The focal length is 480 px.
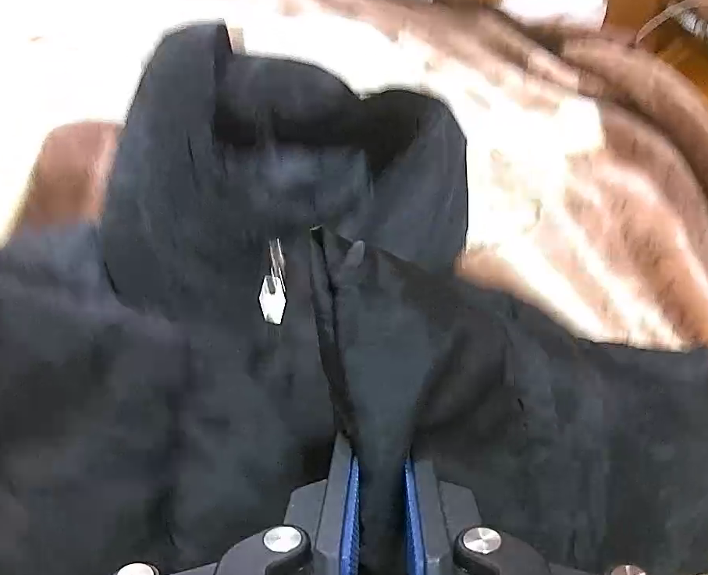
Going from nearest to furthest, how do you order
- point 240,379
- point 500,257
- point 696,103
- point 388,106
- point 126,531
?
1. point 126,531
2. point 240,379
3. point 388,106
4. point 500,257
5. point 696,103

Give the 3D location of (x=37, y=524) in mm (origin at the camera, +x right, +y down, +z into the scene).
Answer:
(-131, 93, 148)

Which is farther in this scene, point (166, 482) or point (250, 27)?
point (250, 27)

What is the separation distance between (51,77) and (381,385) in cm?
52.8

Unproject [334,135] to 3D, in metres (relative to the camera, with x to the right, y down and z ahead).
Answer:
(-0.017, -0.122, 0.374)

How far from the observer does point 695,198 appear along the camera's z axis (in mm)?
524

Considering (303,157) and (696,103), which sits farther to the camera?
(696,103)

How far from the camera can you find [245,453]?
19.3 centimetres

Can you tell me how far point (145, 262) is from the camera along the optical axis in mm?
256

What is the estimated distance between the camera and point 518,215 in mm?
491

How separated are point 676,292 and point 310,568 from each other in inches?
20.67

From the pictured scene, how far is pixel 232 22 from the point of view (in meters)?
0.629

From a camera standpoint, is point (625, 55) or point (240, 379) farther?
point (625, 55)

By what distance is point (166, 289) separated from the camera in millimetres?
255

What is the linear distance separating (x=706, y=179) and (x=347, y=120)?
0.513 meters

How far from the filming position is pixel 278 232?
0.310m

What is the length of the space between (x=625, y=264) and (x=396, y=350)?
0.491m

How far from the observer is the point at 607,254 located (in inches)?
19.83

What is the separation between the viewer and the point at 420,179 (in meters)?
0.327

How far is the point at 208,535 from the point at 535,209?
0.467 meters

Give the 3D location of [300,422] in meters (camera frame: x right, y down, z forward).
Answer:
(-0.025, 0.061, 0.211)

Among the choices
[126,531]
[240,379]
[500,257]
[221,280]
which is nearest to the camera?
[126,531]

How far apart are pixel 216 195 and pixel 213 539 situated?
205mm
